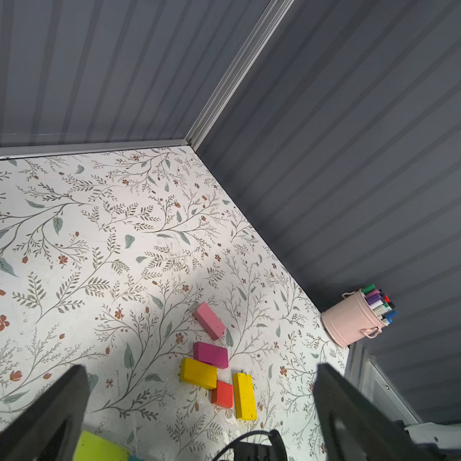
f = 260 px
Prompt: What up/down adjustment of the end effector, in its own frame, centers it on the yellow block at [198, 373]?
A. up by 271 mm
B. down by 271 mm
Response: B

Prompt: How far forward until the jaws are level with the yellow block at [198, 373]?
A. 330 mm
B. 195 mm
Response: B

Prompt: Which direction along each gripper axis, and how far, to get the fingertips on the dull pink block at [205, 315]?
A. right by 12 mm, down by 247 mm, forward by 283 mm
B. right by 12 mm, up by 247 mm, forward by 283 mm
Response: A

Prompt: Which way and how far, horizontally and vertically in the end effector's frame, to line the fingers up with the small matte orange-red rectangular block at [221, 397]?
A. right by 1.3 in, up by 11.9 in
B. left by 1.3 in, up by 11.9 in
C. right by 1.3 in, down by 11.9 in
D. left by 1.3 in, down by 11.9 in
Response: C

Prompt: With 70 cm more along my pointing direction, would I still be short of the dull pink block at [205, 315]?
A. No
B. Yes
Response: A

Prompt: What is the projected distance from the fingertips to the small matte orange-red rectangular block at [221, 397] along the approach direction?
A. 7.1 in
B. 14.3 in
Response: A

